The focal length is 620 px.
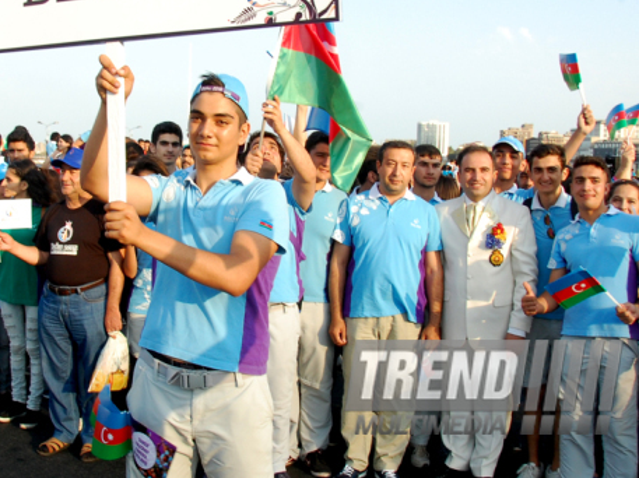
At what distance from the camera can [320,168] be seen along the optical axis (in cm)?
473

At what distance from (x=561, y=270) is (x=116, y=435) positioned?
294 centimetres

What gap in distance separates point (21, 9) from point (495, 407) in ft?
12.5

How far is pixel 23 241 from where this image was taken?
4943mm

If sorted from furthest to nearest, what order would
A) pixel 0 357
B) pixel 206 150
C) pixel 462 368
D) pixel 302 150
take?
1. pixel 0 357
2. pixel 462 368
3. pixel 302 150
4. pixel 206 150

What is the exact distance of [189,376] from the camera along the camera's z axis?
2.33 meters

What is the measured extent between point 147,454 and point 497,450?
2650 mm

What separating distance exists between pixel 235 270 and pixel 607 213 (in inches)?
109

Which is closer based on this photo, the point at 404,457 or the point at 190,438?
the point at 190,438

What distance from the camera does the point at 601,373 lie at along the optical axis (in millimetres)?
3825

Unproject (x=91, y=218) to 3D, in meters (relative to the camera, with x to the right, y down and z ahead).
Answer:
(-1.67, -0.15, 4.46)

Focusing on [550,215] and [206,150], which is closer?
[206,150]

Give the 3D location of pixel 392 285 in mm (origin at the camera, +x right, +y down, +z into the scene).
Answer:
(489, 314, 4207)

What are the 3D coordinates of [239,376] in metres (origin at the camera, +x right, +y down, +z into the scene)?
(-0.31, 0.53, 2.37)

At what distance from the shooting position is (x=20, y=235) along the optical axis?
4.93 meters

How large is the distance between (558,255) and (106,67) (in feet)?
10.3

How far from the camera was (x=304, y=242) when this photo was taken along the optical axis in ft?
14.7

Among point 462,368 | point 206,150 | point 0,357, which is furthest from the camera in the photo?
point 0,357

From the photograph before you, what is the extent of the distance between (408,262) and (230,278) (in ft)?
7.71

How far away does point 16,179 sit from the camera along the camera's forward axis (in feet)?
16.5

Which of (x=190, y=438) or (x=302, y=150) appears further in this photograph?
(x=302, y=150)

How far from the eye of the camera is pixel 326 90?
4.46 metres

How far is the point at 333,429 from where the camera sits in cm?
526
